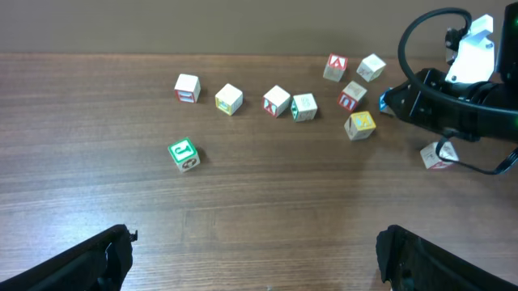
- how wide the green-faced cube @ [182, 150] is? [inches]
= 1.2
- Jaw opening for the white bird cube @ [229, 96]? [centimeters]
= 3.7
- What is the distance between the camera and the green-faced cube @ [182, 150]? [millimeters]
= 346
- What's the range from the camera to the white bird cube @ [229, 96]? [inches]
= 15.5
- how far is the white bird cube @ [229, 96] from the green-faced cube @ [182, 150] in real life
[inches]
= 4.3
